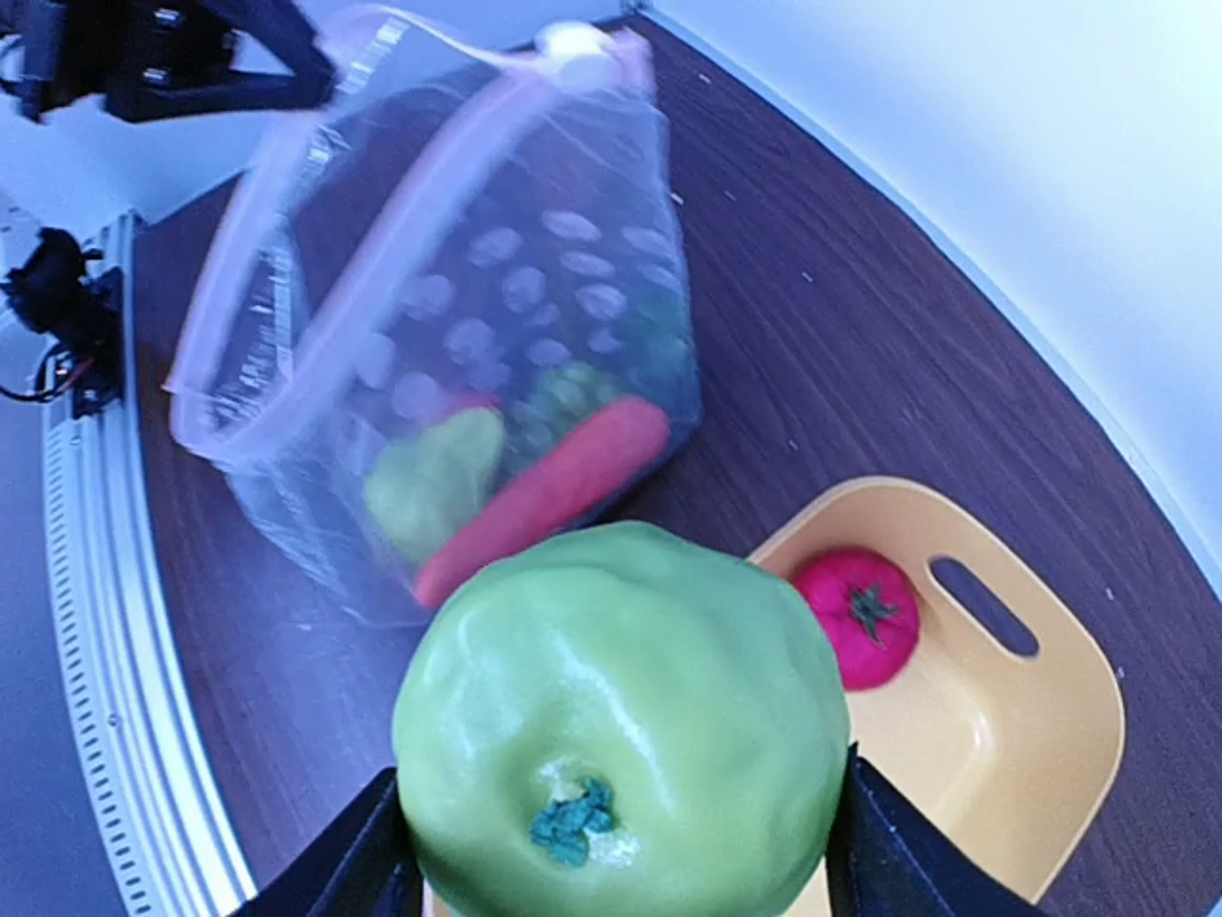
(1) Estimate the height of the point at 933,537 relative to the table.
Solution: Its height is 90 mm.
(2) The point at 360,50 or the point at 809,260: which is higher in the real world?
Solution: The point at 360,50 is higher.
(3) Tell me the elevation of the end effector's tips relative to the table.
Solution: The tips are 282 mm up.
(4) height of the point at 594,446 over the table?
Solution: It's 78 mm up.
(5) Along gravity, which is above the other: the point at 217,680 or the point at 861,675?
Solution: It's the point at 861,675.
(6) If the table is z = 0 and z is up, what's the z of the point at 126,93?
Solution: It's 317 mm up.
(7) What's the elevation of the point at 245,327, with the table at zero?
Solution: Its height is 231 mm.
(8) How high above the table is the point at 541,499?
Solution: It's 74 mm up.
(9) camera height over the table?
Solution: The camera is at 389 mm.
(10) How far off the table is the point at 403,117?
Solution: Its height is 276 mm.
